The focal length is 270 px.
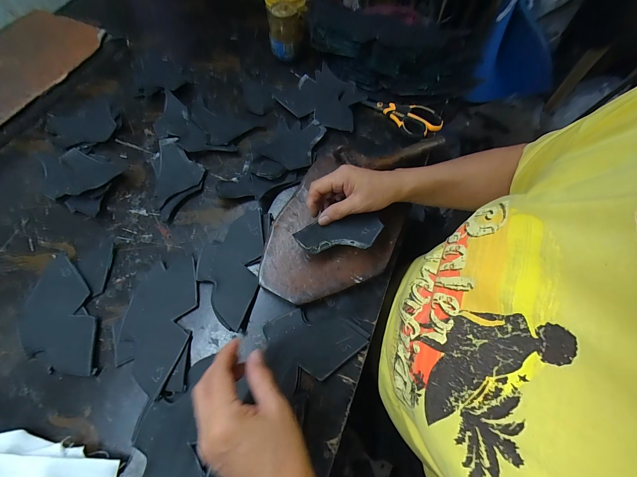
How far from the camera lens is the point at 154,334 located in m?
0.353

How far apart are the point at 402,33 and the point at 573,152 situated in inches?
15.04

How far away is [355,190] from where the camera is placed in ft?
1.136

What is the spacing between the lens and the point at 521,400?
166mm

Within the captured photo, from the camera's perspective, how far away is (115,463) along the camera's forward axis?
29.3 centimetres

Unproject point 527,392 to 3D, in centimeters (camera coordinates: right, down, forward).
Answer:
(12.7, 9.4, 16.5)

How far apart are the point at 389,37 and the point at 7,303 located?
717 millimetres

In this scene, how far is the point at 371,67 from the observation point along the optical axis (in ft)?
1.664

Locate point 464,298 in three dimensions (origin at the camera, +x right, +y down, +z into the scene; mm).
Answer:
(132, 54, 245)

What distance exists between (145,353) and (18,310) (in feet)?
0.674

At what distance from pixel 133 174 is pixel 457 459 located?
582mm

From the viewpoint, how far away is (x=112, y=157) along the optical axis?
0.498m

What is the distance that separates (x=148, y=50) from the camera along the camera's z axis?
25.79 inches

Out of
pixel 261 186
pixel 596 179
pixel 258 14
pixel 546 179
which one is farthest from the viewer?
pixel 258 14

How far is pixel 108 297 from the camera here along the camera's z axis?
38.4 cm

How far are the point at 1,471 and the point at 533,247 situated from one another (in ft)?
1.732

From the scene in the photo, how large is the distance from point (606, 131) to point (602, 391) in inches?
7.23

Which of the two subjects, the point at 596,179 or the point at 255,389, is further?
the point at 255,389

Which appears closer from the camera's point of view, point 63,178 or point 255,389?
point 255,389

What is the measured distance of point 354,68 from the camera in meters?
0.522

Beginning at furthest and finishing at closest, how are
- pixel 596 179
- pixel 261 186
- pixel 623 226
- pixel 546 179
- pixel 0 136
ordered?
pixel 0 136
pixel 261 186
pixel 546 179
pixel 596 179
pixel 623 226

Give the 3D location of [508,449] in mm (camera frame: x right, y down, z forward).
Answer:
(115, 127, 164)

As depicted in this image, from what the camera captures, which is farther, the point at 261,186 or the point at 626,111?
the point at 261,186
